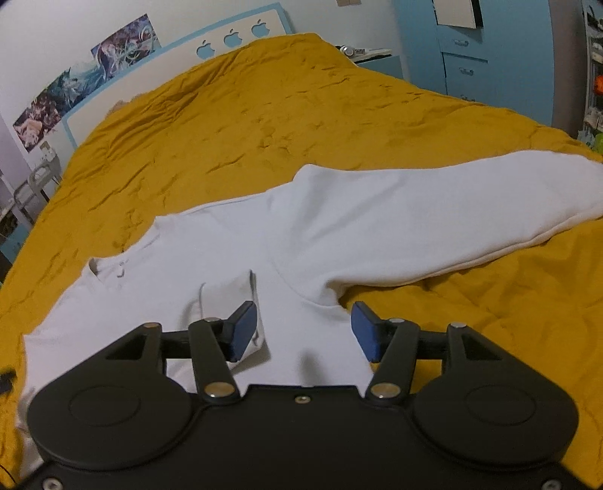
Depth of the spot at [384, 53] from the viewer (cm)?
Roughly 122.2 cm from the viewpoint.
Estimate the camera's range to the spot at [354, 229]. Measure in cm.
Its depth is about 24.9 cm.
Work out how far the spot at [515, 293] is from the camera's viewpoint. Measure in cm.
The spot at [515, 293] sits about 15.6 cm away.
